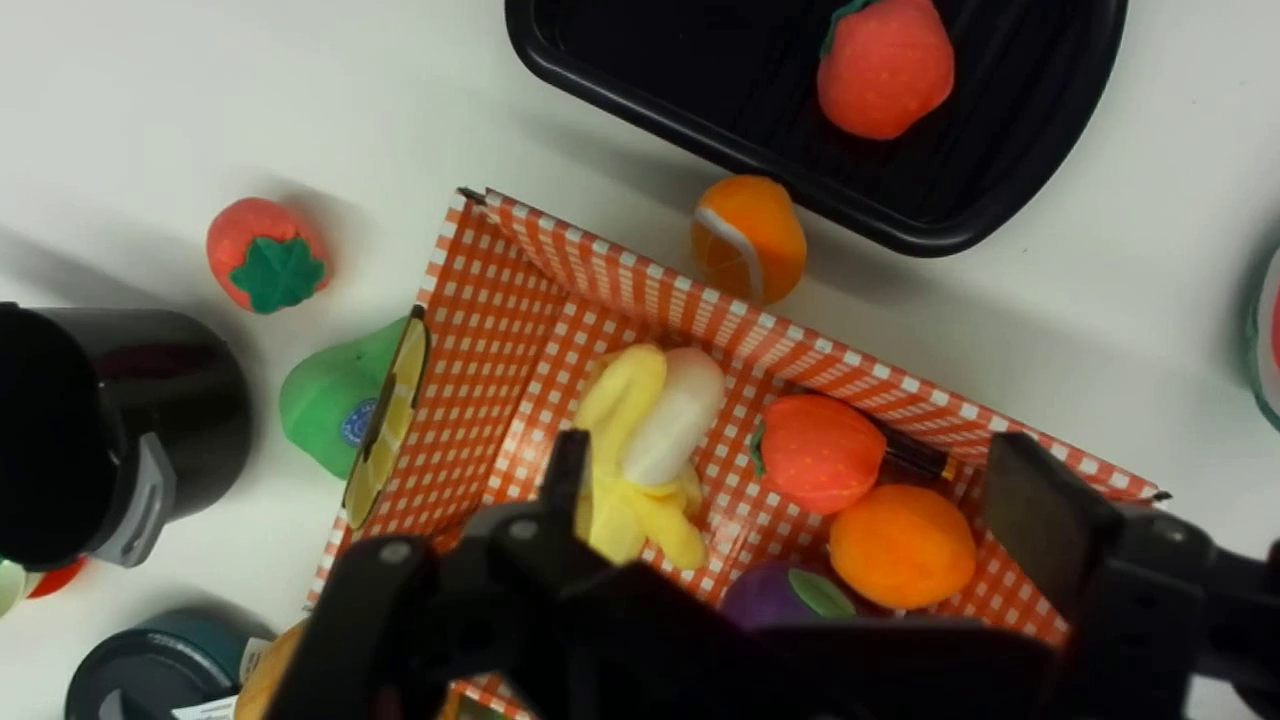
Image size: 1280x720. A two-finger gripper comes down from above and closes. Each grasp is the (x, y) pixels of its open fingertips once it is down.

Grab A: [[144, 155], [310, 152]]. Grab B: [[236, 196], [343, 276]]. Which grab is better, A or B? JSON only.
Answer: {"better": "B", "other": "misses"}

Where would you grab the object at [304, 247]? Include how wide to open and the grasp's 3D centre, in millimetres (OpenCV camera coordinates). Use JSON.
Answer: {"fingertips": [[268, 190], [295, 323]], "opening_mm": 66, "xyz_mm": [-180, -52, 366]}

